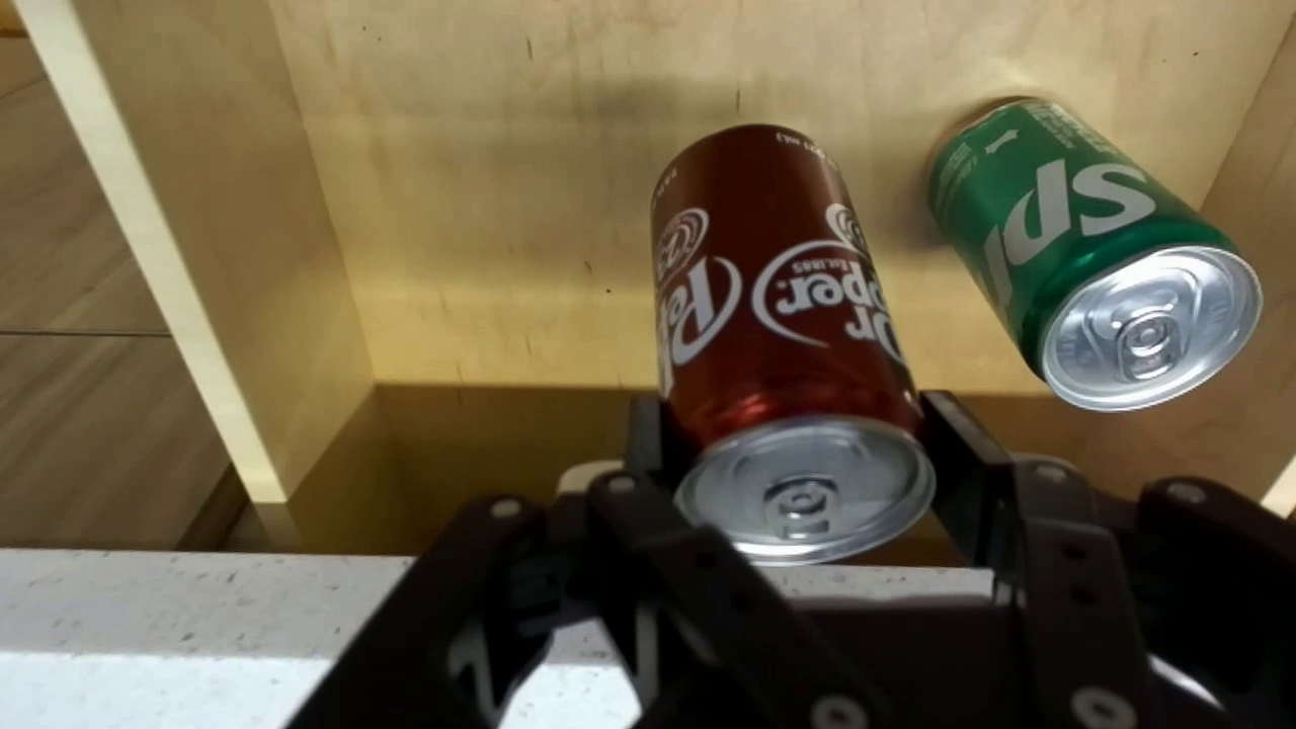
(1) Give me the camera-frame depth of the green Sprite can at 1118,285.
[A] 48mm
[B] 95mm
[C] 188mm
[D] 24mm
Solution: [C] 188mm
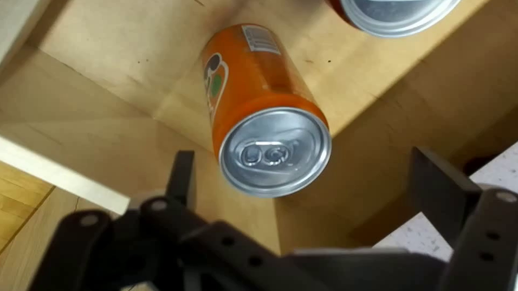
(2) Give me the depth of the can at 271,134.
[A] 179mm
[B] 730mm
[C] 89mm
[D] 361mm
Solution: [A] 179mm
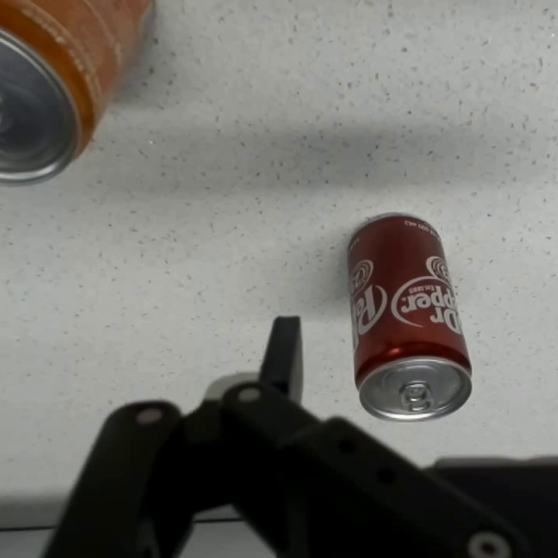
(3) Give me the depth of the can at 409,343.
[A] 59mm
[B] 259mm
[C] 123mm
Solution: [B] 259mm
